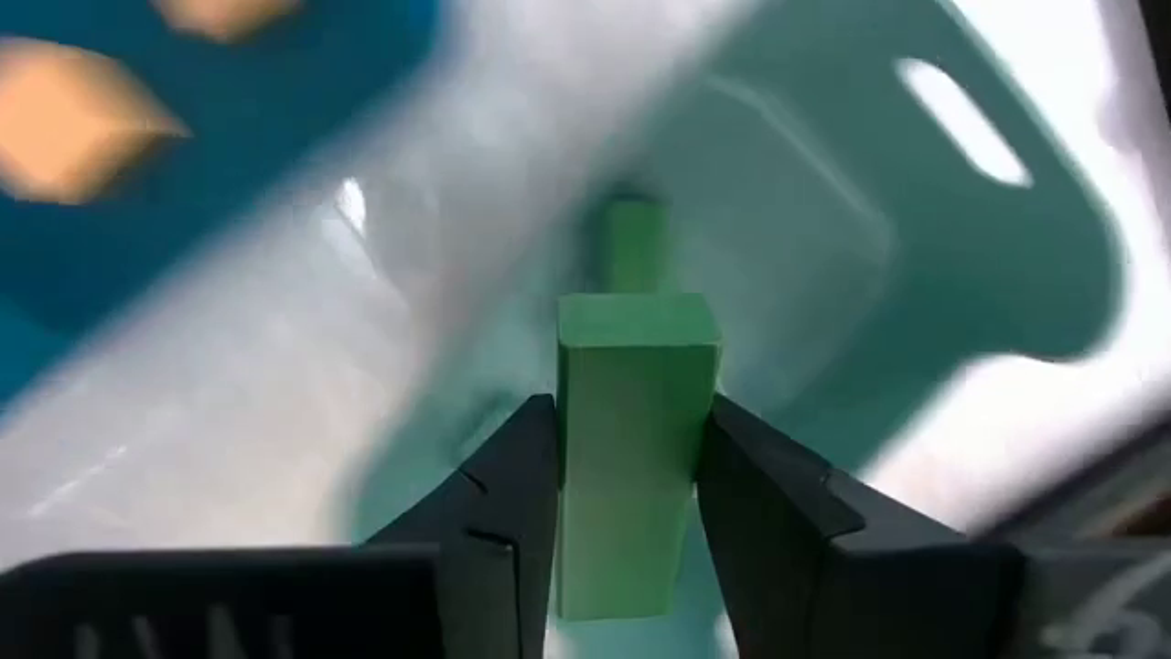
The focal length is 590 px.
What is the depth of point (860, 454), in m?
0.23
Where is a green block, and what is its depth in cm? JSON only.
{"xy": [641, 339], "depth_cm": 8.9}
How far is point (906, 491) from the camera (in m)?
0.27
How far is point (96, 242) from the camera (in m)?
0.20
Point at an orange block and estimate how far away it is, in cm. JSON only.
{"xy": [83, 118], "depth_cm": 16.0}
